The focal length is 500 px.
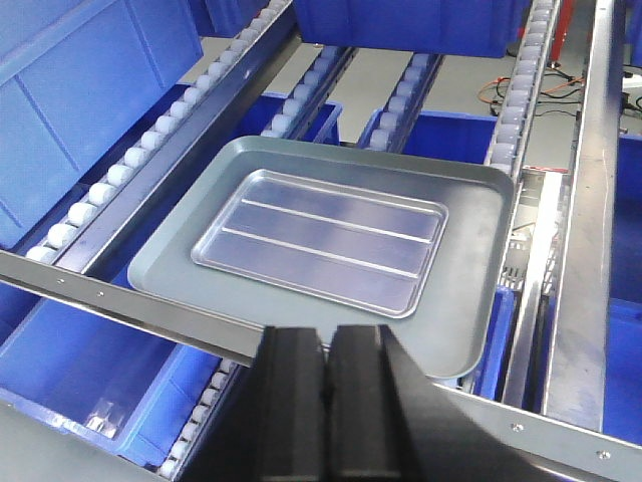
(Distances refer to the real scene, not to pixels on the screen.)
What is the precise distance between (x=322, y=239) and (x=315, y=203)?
0.052 meters

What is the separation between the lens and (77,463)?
1144 mm

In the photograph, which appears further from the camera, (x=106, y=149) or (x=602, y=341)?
(x=106, y=149)

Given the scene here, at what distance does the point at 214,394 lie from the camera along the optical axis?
97.8cm

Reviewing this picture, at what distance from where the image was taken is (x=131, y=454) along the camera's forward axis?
0.812 meters

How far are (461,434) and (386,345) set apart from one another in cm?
3.0

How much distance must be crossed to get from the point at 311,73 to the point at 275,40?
0.292 feet

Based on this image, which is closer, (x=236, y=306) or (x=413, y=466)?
(x=413, y=466)

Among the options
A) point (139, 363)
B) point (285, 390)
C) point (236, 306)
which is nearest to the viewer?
point (285, 390)

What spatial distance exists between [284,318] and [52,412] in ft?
1.999

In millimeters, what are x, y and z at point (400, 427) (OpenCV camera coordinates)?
(12, 32, 78)

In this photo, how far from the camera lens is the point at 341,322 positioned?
41.2cm

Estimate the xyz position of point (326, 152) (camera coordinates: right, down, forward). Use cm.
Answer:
(0.5, -8.0, 55.7)

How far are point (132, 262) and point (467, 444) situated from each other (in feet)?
1.475

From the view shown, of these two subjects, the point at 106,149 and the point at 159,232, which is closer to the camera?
the point at 159,232

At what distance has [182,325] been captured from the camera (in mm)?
415

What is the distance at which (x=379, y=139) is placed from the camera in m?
0.601

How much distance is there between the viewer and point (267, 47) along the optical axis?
0.740 m

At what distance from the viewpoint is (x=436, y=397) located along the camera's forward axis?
83mm

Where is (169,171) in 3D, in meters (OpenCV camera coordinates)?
(-0.176, -0.060, 0.574)

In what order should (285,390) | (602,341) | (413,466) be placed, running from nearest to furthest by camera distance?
(413,466) < (285,390) < (602,341)

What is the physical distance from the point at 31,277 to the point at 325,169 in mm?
314

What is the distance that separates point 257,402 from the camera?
84mm
